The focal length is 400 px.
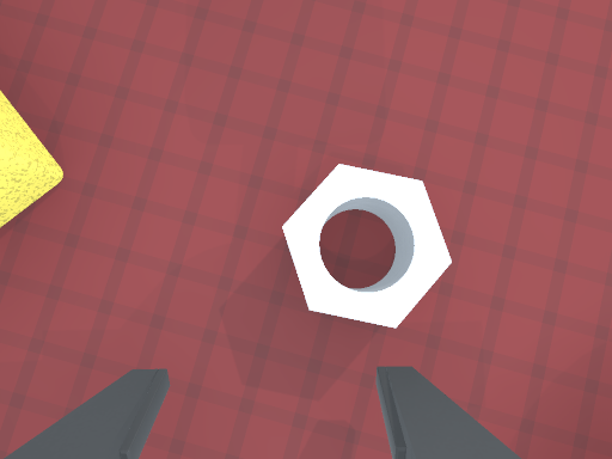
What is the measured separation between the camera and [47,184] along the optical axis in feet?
0.385

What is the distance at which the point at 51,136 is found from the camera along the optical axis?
124mm

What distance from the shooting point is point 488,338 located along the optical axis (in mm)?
119

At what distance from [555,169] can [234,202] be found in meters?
0.101

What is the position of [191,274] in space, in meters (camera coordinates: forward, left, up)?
(0.120, 0.035, -0.014)

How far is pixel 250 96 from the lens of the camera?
0.126 meters

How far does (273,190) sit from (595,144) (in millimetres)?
104

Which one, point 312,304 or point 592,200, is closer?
point 312,304

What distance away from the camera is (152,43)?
0.419 ft

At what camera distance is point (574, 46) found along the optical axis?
0.129 meters

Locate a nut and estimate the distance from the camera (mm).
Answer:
(407, 231), 106 mm

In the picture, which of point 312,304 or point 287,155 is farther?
point 287,155

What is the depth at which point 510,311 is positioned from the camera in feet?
0.395

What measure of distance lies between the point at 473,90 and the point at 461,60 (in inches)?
0.42

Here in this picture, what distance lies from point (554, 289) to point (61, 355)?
0.150 meters

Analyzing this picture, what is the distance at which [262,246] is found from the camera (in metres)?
0.121

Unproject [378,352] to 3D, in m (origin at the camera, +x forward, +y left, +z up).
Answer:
(0.119, -0.022, -0.037)
